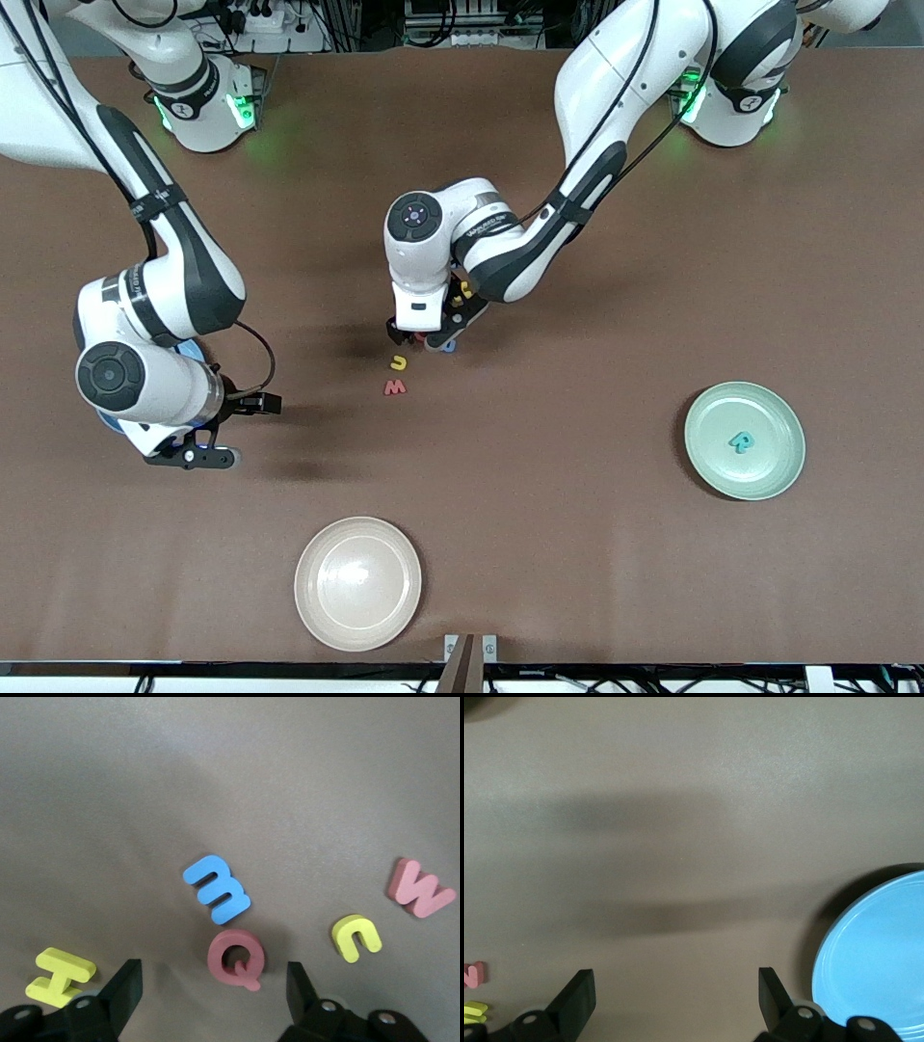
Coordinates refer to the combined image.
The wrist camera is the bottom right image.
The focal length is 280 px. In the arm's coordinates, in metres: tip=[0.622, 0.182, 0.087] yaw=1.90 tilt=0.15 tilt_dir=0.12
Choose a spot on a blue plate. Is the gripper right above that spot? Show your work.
Blue plate: pixel (881, 956)
Where the gripper would land: (685, 910)
Error right in the picture ≈ 0.184 m
Error up in the picture ≈ -0.047 m
Picture right, in the arm's axes = (cos(yaw), sin(yaw)) = (cos(1.90), sin(1.90)) = (-0.323, 0.946)
Picture up, in the arm's axes = (-sin(yaw), cos(yaw)) = (-0.946, -0.323)
Move = error right × picture right + error up × picture up = 0.184 × (-0.323, 0.946) + (-0.047) × (-0.946, -0.323) = (-0.015, 0.189) m
Target = tip + move = (0.622, 0.182) + (-0.015, 0.189) = (0.607, 0.371) m
Length of the move = √((-0.015)² + 0.189²) = 0.190 m
Lined up (within 0.02 m)? 0.190 ≥ 0.02, so no
